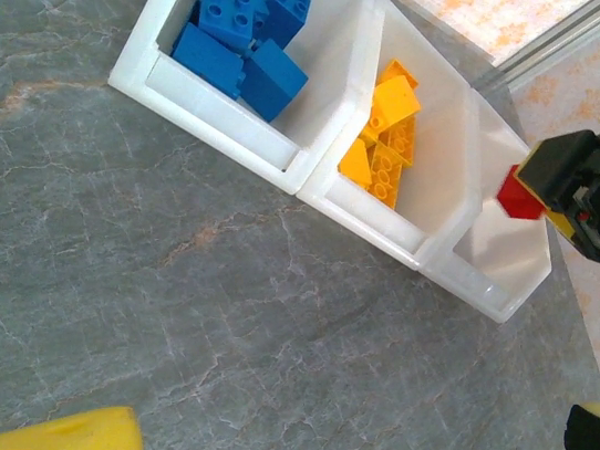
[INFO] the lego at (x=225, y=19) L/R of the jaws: Left
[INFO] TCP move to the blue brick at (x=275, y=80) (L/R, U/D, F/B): Left: 5.2 cm, up: 5.8 cm and forward: 25.1 cm
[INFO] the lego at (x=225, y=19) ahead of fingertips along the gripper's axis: 23.7 cm
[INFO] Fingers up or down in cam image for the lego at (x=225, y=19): Up
